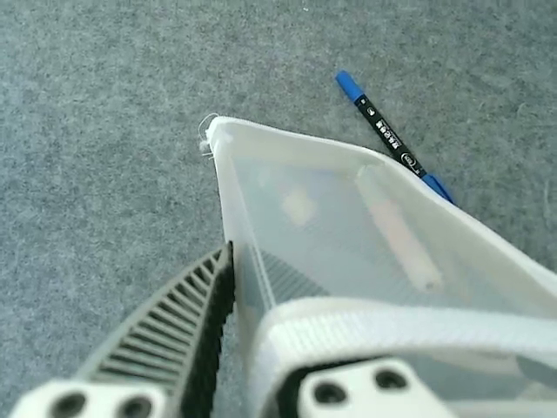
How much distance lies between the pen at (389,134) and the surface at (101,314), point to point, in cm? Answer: Approximately 24.7 cm
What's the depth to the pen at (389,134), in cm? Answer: Approximately 29.9 cm
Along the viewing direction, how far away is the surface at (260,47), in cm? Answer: Approximately 32.1 cm
